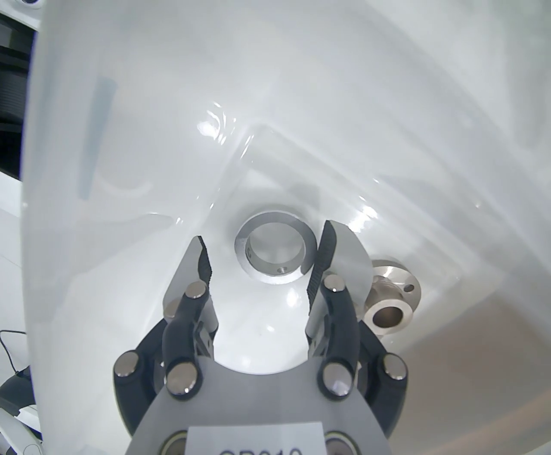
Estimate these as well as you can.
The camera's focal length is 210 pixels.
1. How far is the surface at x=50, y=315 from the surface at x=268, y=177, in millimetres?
around 280 mm
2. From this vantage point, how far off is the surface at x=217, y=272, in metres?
around 0.164 m
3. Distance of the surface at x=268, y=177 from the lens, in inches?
around 5.1 in
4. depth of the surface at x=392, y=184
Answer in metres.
around 0.124 m
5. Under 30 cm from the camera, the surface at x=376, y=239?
yes
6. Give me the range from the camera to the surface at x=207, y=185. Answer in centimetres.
around 13.5 cm
